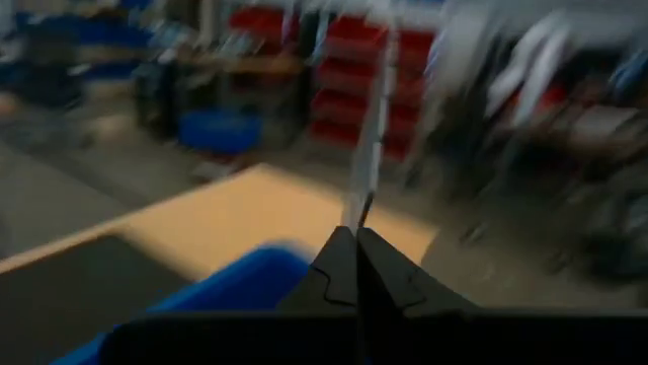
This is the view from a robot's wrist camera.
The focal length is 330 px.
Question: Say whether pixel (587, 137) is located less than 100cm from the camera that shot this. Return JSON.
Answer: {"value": false}

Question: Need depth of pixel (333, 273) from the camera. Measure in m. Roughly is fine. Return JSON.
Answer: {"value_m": 0.07}

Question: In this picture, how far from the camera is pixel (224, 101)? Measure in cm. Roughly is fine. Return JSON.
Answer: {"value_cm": 305}

